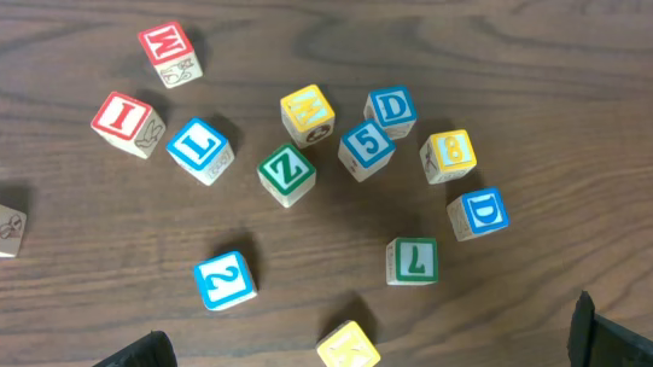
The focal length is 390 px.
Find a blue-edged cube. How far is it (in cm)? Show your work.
Position in the image: (221, 273)
Endpoints: (199, 291), (249, 272)
Size in the image = sqrt((249 - 199)^2 + (291 - 272)^2) = 53 px
Actual size: about 3.2 cm
Depth = focal length * actual size / size in the image = 390 * 3.2 / 53 = 23.5 cm
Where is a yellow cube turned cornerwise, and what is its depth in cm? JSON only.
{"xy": [348, 351], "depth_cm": 24.8}
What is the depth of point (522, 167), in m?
0.338
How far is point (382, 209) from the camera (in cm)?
30.8
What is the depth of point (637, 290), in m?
0.326
